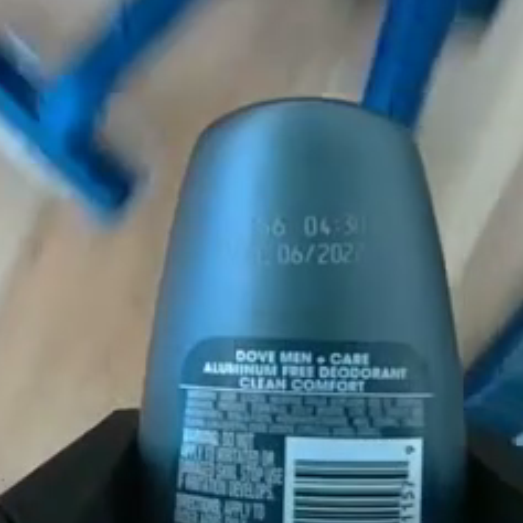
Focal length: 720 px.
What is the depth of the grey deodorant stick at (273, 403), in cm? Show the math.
Real span ~ 3.9 cm
Opposite edges: (144, 403), (460, 403)
Apparent span = 460 - 144 = 316 px
Depth = focal length * real span / apparent span = 720 * 3.9 / 316 = 8.9 cm
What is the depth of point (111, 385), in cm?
17.9
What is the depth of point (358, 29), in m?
0.170
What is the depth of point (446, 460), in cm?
8.4
